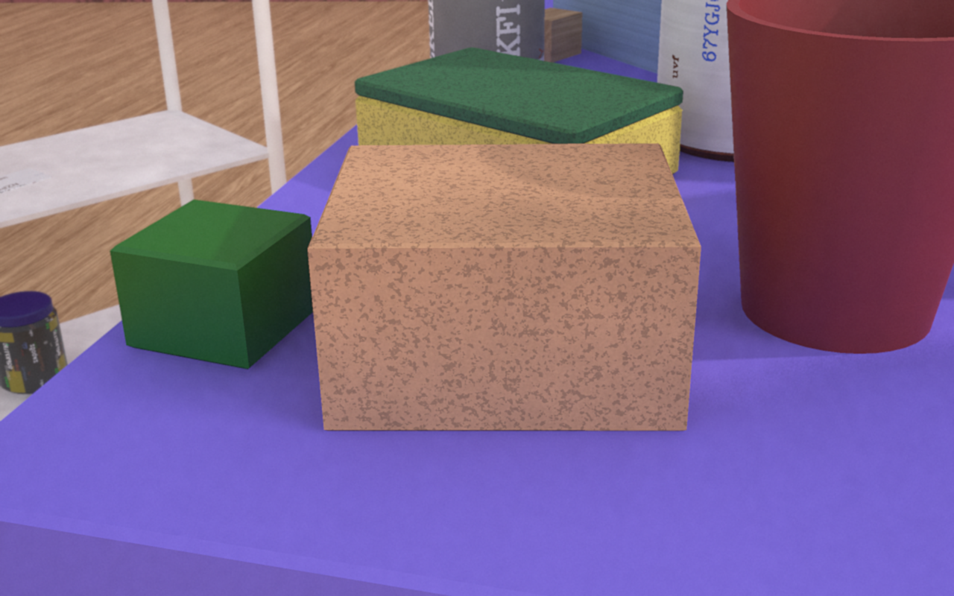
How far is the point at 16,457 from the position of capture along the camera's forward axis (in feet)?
0.817

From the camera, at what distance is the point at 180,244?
282 millimetres

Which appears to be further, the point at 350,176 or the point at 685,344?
the point at 350,176

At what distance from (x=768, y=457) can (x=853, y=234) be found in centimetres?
6.2

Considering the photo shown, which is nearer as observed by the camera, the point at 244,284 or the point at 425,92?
the point at 244,284

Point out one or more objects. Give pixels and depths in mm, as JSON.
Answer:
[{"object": "block", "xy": [215, 281], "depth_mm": 274}]

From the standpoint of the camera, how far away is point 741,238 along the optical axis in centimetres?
29.7

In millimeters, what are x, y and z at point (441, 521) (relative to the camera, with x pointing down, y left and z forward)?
(46, 7, 226)

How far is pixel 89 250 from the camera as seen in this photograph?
6.183ft

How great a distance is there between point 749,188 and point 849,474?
3.18 inches

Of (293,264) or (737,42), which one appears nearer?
(737,42)

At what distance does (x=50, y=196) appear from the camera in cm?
131.0

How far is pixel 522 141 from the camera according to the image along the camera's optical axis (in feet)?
1.208

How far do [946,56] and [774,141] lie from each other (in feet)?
0.141

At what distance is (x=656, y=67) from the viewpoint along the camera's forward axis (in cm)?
54.3

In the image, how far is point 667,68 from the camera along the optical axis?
1.395 feet

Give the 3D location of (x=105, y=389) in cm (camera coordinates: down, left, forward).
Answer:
(2.3, 9.3, 27.6)

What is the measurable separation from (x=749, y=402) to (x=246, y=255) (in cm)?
12.8
